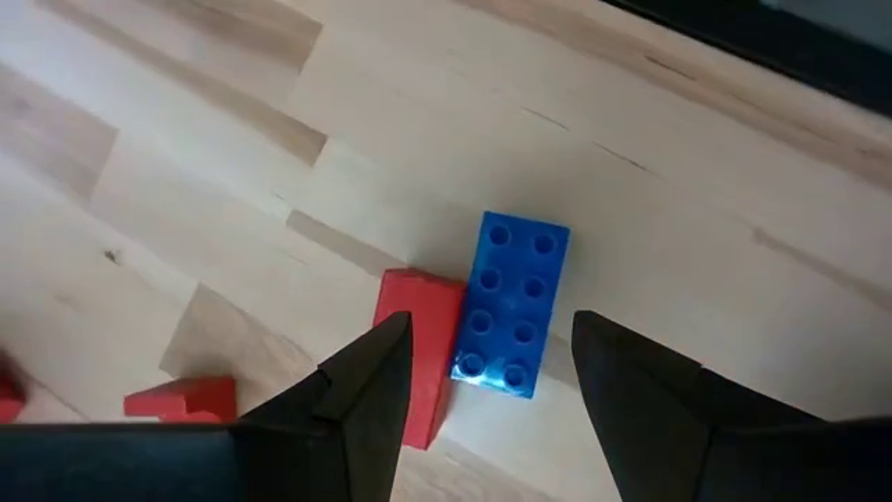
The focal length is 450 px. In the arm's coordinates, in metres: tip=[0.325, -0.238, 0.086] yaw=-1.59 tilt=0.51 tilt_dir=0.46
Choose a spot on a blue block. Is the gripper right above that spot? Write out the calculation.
Blue block: pixel (521, 244)
Going straight down, the gripper lands at: (517, 322)
Offset right in the image ≈ 0.001 m
Offset up in the image ≈ 0.029 m
Image right, in the arm's axes = (cos(yaw), sin(yaw)) = (cos(-1.59), sin(-1.59)) = (-0.019, -1.000)
Image up, in the arm's axes = (-sin(yaw), cos(yaw)) = (1.000, -0.019)
Move = offset right × image right + offset up × image up = 0.001 × (-0.019, -1.000) + 0.029 × (1.000, -0.019) = (0.029, -0.002) m
New position = tip + move = (0.325, -0.238) + (0.029, -0.002) = (0.354, -0.240) m
Length of the move = √(0.029² + (-0.002)²) = 0.029 m
Lined up (within 0.02 m)? 0.029 ≥ 0.02, so no
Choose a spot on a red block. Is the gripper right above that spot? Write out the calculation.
Red block: pixel (193, 399)
Going straight down, the gripper lands at: (517, 322)
Offset right in the image ≈ -0.131 m
Offset up in the image ≈ -0.033 m
Image right, in the arm's axes = (cos(yaw), sin(yaw)) = (cos(-1.59), sin(-1.59)) = (-0.019, -1.000)
Image up, in the arm's axes = (-sin(yaw), cos(yaw)) = (1.000, -0.019)
Move = offset right × image right + offset up × image up = -0.131 × (-0.019, -1.000) + (-0.033) × (1.000, -0.019) = (-0.031, 0.132) m
New position = tip + move = (0.325, -0.238) + (-0.031, 0.132) = (0.294, -0.106) m
Length of the move = √((-0.031)² + 0.132²) = 0.136 m
Lined up (within 0.02 m)? 0.136 ≥ 0.02, so no
